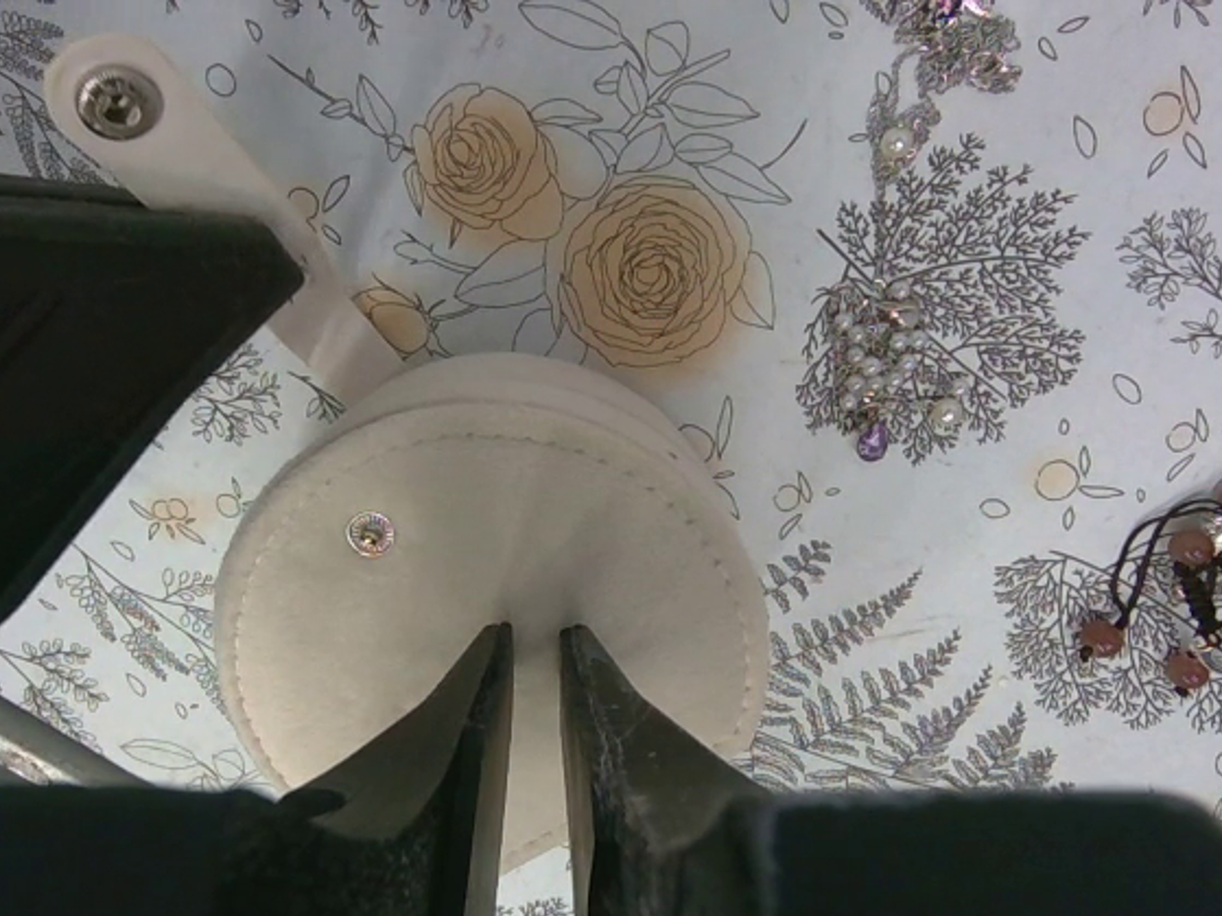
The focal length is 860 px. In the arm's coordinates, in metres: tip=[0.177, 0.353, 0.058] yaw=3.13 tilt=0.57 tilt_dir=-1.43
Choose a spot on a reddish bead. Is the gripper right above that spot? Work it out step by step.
Reddish bead: at (1105, 639)
Where the gripper would land: (560, 548)
Offset right in the picture ≈ 0.122 m
Offset up in the picture ≈ -0.017 m
Picture right, in the arm's axes = (cos(yaw), sin(yaw)) = (cos(3.13), sin(3.13)) = (-1.000, 0.012)
Picture up, in the arm's axes = (-sin(yaw), cos(yaw)) = (-0.012, -1.000)
Move = offset right × picture right + offset up × picture up = 0.122 × (-1.000, 0.012) + (-0.017) × (-0.012, -1.000) = (-0.122, 0.018) m
New position = tip + move = (0.177, 0.353) + (-0.122, 0.018) = (0.055, 0.371) m
Distance to move = √((-0.122)² + 0.018²) = 0.123 m
Lined up (within 0.02 m)? 0.123 ≥ 0.02, so no
